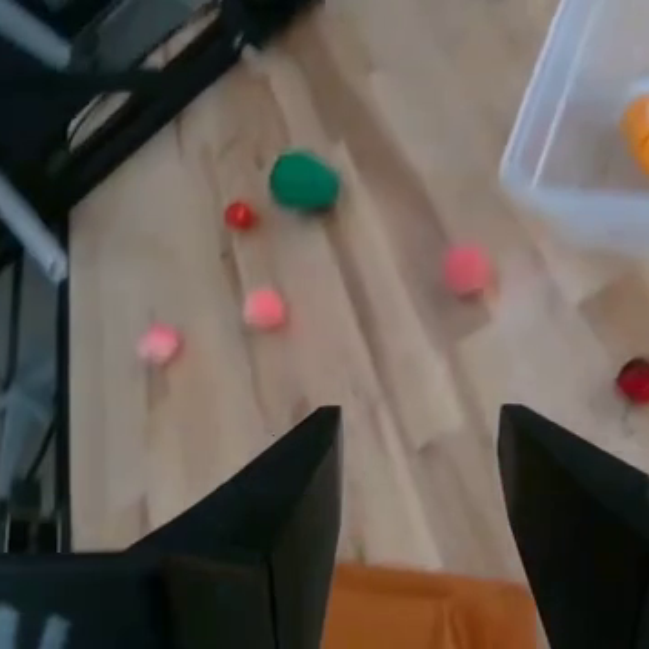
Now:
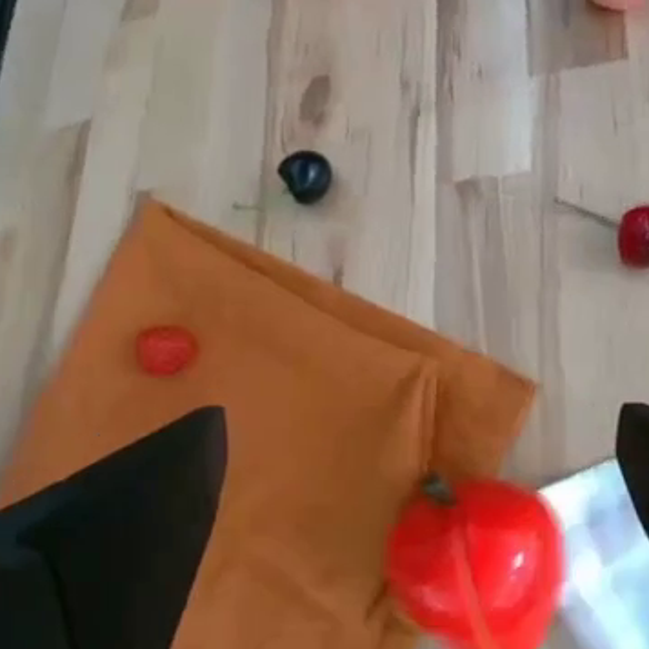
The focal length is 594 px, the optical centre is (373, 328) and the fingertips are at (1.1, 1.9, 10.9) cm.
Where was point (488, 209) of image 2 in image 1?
[445, 460]
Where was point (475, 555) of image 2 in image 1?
out of view
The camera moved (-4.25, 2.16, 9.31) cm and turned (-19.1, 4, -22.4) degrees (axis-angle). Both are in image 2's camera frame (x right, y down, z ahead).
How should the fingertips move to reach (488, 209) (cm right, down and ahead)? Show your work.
Match in image 1: (445, 460)
Lens distortion: small
Without the rotation = (445, 460) rotated by (19.1, -4, 22.4) degrees = (386, 273)
Shift in x = 386 - 488 = -102 px
Pixels from centre = 386 - 373 = 13 px
Depth = (focal length * move right - pixels from centre * move ahead) / shift = (594 * (-4.25) - 13 * 9.31) / (-102) = (-2524.5 - 121.03) / (-102) = -2645.53 / (-102) = 25.9 cm
Right of the camera = (x - centre x) * depth / focal length = (488 - 373) * 25.9 / 594 = 5.0 cm
Down from the camera = (y - centre y) * depth / focal length = (209 - 328) * 25.9 / 594 = -5.2 cm
From the fingertips = (right, down, depth) - fingertips = (5.0, -5.2, 25.9) - (1.1, 1.9, 10.9) = (3.9, -7.1, 15.0) cm
Is that point where the fingertips would close? no
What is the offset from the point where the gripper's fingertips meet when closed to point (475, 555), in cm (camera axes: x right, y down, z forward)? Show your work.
Match in image 1: out of view, so can't triangulate
Estimated depth ~ 18.2 cm
Right of the camera = (x - centre x) * depth / focal length = (475 - 373) * 18.2 / 594 = 3.1 cm
Down from the camera = (y - centre y) * depth / focal length = (555 - 328) * 18.2 / 594 = 7.0 cm
From the fingertips = (right, down, depth) - fingertips = (3.1, 7.0, 18.2) - (1.1, 1.9, 10.9) = (2.0, 5.1, 7.3) cm
Is that point where the fingertips would close? no
